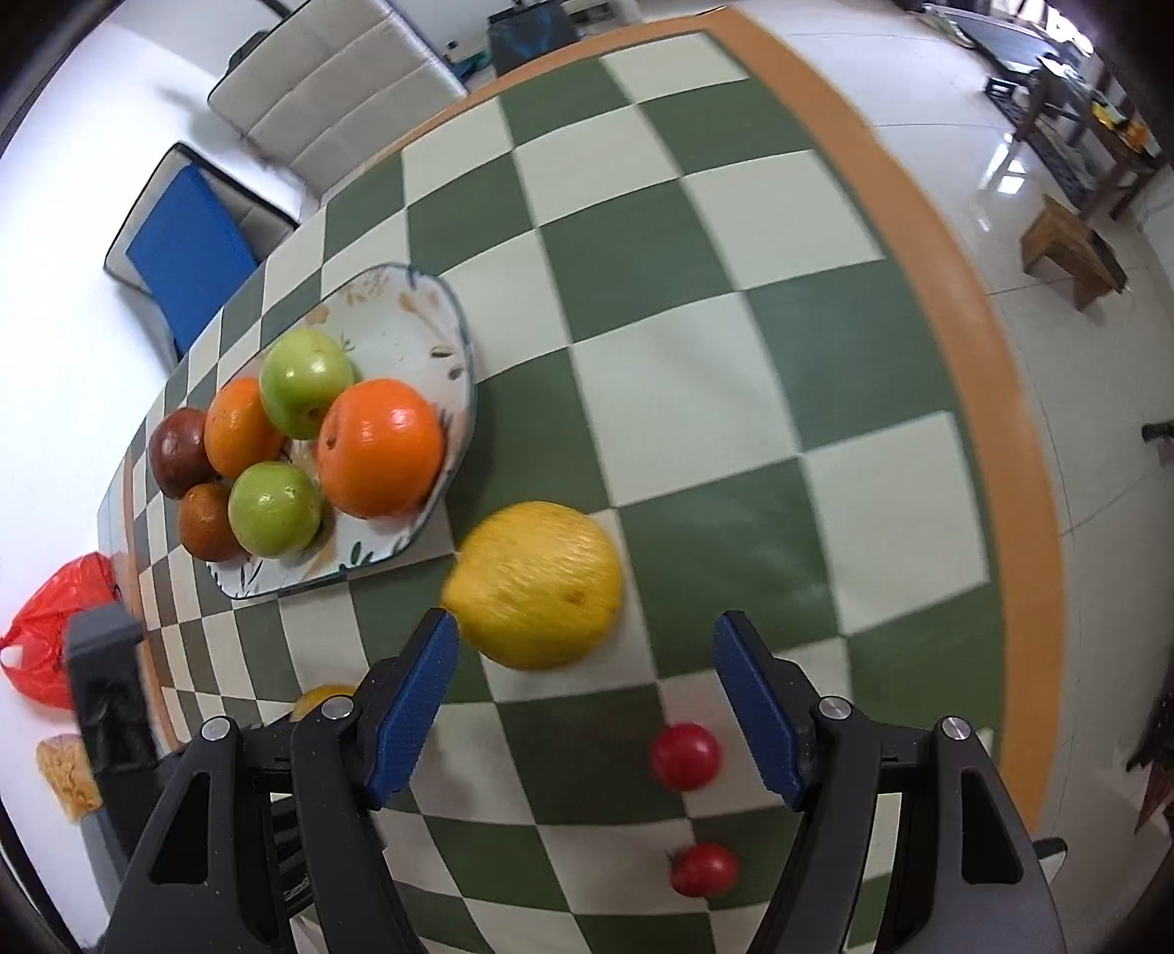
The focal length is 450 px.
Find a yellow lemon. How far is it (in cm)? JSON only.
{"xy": [532, 591], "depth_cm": 13.6}
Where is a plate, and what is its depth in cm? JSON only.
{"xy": [397, 319], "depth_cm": 21.4}
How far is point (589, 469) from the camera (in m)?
0.191
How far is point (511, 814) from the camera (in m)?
0.196
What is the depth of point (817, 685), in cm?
15.7
